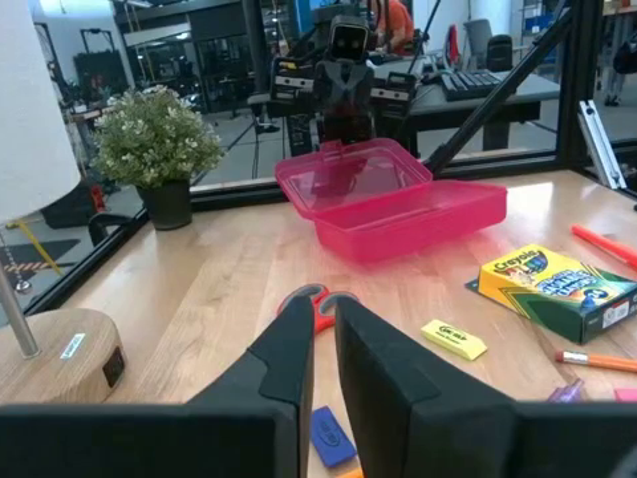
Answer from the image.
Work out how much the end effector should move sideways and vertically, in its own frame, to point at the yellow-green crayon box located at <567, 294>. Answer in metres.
0.215 m to the right, then 0.100 m down.
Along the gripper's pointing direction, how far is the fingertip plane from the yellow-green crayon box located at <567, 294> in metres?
0.213 m.
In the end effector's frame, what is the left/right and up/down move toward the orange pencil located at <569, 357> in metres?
0.194 m to the right, then 0.127 m down.
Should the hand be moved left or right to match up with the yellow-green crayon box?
Right.
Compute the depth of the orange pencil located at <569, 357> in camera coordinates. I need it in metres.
0.306 m.
